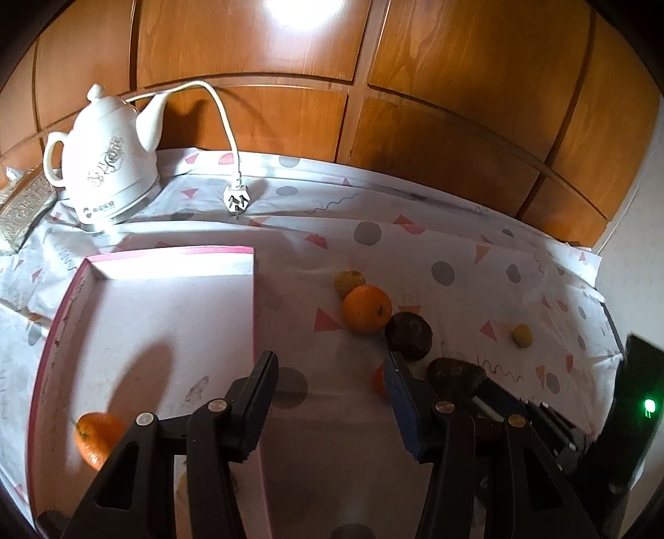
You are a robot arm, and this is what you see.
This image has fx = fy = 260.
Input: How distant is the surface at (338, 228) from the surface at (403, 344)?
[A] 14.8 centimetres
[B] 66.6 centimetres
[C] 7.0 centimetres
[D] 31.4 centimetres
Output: A
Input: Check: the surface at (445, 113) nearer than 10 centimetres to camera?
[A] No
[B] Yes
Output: A
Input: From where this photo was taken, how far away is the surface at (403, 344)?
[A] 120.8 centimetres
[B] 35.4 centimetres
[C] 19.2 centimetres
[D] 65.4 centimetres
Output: C
